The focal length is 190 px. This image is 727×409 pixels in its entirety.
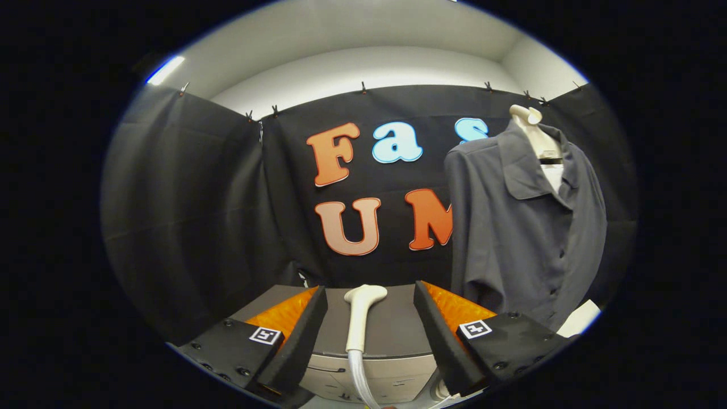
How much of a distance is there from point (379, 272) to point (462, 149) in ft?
2.786

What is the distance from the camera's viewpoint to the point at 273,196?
104.3cm

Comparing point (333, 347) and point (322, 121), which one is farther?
point (322, 121)

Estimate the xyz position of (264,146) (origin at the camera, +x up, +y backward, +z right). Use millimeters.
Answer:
(495, -1018, -676)

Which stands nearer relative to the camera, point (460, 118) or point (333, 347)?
point (333, 347)

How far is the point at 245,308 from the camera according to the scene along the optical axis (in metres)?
0.372

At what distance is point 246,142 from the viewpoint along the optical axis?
0.890 metres

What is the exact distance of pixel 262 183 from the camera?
0.995 meters

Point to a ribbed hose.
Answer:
(359, 379)

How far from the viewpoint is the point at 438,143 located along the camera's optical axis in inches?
34.56

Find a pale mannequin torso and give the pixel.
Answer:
(537, 133)

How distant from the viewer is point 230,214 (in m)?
0.742

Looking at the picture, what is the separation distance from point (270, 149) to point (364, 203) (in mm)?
747

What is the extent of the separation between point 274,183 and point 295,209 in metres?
0.231

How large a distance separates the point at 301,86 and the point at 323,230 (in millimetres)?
1220

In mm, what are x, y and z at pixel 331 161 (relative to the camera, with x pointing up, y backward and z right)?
(320, -984, -202)

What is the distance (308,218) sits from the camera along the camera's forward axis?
1.061 m

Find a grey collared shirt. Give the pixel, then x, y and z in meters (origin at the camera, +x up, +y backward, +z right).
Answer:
(522,228), at (-0.030, -0.225, 0.253)

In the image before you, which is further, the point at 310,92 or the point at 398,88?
the point at 310,92

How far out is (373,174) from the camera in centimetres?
93.8
